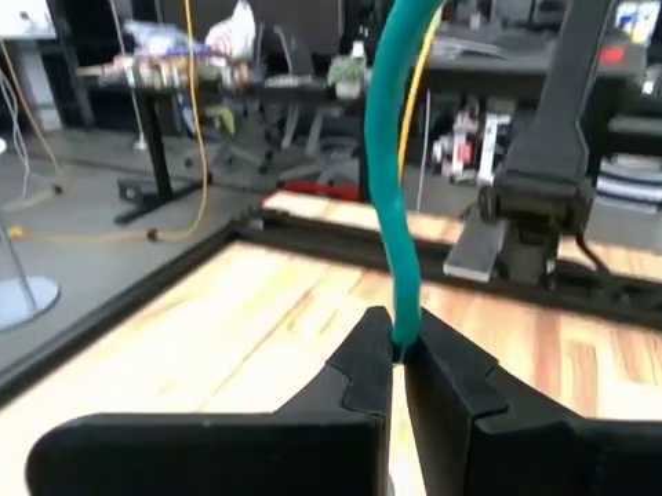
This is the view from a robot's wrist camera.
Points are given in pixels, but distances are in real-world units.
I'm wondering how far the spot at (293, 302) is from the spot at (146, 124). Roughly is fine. 264 centimeters.
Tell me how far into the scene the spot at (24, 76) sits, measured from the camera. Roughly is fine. 407 centimeters.
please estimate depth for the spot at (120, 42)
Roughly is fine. 389 centimeters.
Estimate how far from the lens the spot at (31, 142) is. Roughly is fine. 412 centimeters.
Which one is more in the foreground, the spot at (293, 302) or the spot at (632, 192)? The spot at (293, 302).
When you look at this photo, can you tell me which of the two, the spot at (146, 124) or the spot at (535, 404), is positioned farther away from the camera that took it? The spot at (146, 124).
